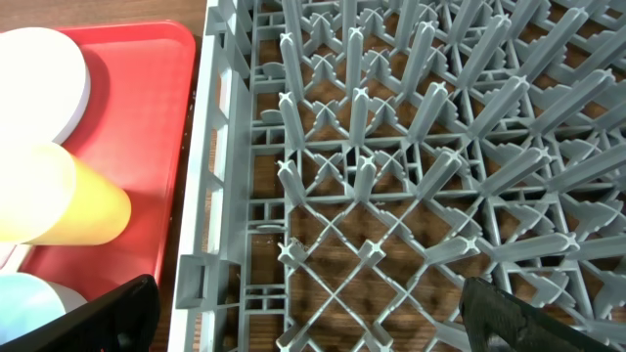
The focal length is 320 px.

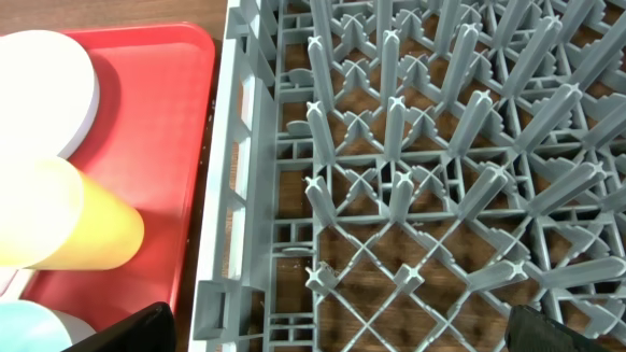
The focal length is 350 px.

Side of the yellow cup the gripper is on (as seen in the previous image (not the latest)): right
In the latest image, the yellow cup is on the left.
